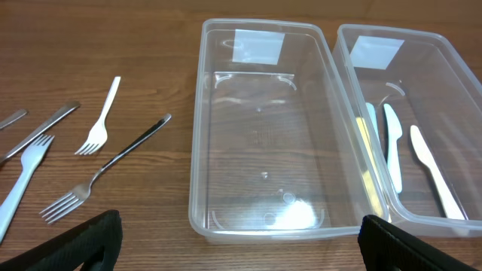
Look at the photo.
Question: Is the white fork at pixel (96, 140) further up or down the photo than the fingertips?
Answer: In the photo, the white fork at pixel (96, 140) appears further up.

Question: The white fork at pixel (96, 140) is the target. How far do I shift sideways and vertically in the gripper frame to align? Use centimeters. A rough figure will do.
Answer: Move 21 cm left and 9 cm down.

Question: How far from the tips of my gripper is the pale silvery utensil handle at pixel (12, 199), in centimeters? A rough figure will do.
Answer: Roughly 34 cm.

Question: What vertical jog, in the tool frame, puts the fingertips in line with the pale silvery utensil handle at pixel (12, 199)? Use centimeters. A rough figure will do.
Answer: Move 12 cm down.

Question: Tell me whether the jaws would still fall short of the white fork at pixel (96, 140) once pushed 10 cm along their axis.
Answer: Yes.

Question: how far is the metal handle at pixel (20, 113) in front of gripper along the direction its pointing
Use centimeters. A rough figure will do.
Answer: Estimated 27 cm.

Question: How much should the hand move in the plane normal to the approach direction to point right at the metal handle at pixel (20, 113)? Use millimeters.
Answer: Move 331 mm left and 57 mm down.

